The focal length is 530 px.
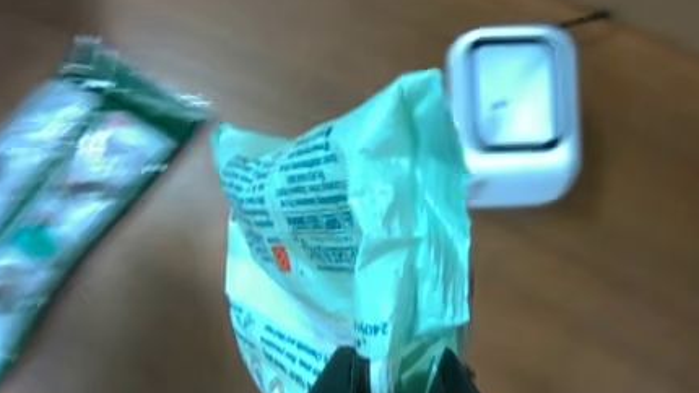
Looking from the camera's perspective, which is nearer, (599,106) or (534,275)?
(534,275)

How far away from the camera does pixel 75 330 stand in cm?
42.1

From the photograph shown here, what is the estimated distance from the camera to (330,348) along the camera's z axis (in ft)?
0.375

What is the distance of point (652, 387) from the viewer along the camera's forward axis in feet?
1.232

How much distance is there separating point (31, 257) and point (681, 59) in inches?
22.74

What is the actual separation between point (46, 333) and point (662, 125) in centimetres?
53.0

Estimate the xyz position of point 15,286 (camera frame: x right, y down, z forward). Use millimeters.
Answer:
(-250, 68, 421)

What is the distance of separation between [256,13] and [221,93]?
0.287ft

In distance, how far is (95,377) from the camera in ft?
1.344

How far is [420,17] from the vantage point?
1.598 feet

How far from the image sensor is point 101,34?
503 millimetres

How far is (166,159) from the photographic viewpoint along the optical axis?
45.6 centimetres

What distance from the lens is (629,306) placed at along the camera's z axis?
1.292 feet

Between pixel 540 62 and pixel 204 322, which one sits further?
pixel 204 322

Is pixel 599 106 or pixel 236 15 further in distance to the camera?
pixel 236 15

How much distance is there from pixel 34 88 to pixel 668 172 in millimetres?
559

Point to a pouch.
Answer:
(353,213)

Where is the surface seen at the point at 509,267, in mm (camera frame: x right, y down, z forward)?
(128, 56, 410)
